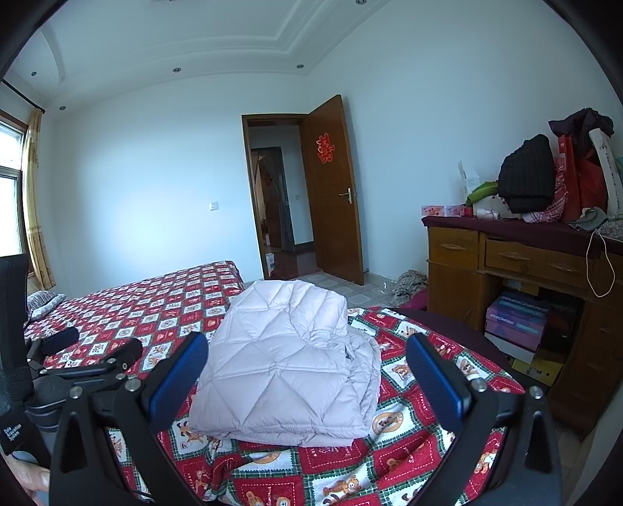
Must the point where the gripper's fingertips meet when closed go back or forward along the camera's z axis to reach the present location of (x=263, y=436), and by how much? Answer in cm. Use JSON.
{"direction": "forward", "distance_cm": 12.1}

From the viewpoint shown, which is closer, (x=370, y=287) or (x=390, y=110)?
(x=390, y=110)

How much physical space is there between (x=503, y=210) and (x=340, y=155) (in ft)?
5.748

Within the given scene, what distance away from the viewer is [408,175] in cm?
162.7

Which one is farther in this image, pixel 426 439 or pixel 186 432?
pixel 186 432

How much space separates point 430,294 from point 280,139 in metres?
3.900

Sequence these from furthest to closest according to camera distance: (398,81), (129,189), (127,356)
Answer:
(129,189) > (398,81) > (127,356)

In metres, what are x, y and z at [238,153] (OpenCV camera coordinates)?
(-0.715, -1.235, 2.353)

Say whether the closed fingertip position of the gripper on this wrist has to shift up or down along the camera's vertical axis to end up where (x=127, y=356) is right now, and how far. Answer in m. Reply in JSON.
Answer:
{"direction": "down", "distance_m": 0.031}

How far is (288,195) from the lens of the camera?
4238 millimetres

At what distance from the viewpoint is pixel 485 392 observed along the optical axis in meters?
0.063

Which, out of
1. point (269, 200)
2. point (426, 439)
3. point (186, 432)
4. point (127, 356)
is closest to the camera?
point (127, 356)

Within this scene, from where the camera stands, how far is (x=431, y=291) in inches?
42.38

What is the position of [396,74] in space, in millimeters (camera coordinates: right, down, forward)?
(725, -1499, 1316)

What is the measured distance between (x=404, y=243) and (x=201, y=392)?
6.190ft

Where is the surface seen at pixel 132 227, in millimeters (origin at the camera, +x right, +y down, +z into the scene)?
(-1785, -400, 2012)

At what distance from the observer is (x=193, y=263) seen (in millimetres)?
2362

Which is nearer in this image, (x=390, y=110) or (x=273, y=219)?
(x=390, y=110)

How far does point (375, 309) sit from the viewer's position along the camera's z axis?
0.637 meters

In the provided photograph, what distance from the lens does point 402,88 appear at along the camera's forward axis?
4.405 ft

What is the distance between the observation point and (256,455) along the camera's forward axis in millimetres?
238

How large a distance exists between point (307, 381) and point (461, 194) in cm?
151.6

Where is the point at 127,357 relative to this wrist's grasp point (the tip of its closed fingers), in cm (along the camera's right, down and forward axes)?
(-13.2, 3.1, 0.3)

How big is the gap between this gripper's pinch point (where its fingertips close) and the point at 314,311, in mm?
282

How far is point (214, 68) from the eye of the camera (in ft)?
6.170

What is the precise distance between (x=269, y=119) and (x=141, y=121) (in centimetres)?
150.2

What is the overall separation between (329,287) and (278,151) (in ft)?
9.254
